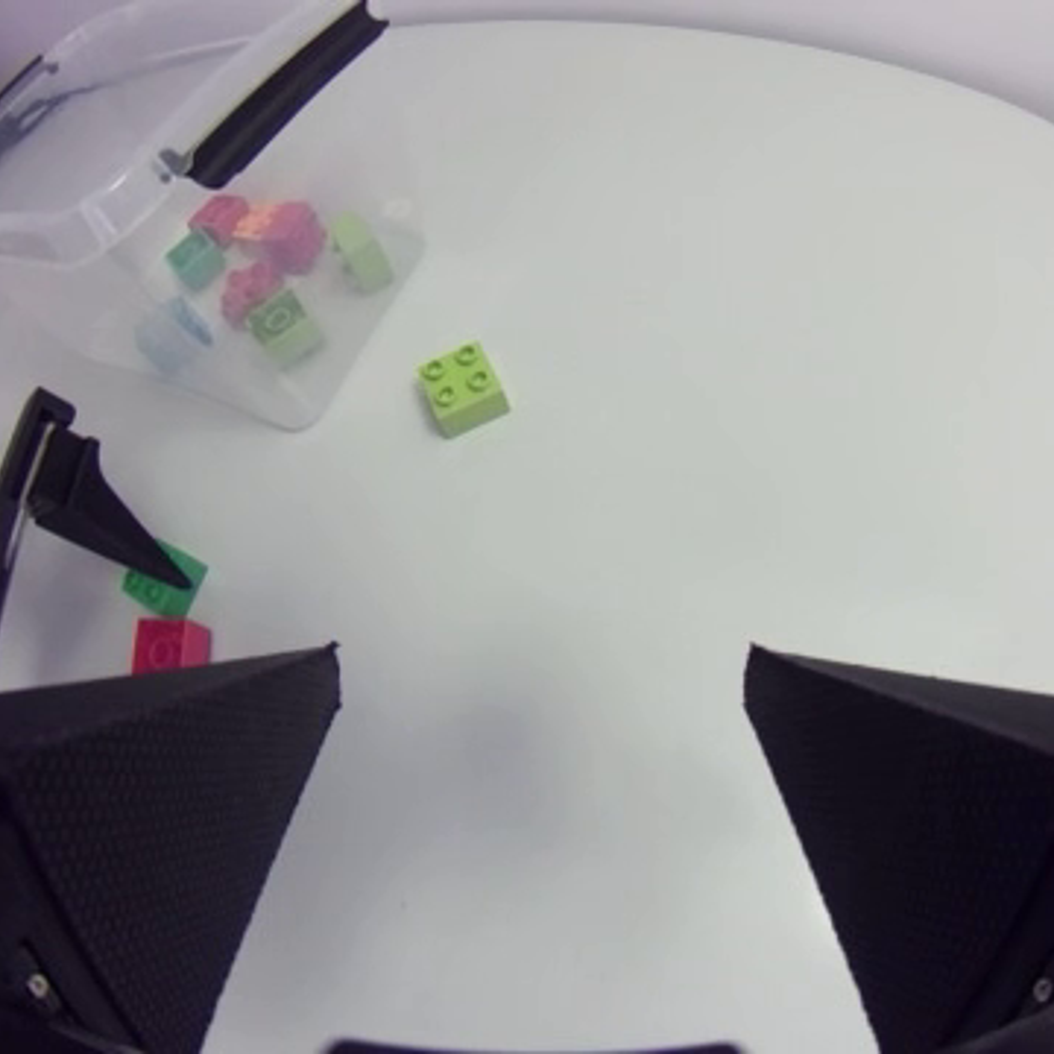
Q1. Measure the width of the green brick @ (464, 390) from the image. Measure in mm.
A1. Around 32 mm

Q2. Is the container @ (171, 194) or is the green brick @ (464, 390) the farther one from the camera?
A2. The green brick

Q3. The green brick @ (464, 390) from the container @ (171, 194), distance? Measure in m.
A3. Around 0.151 m

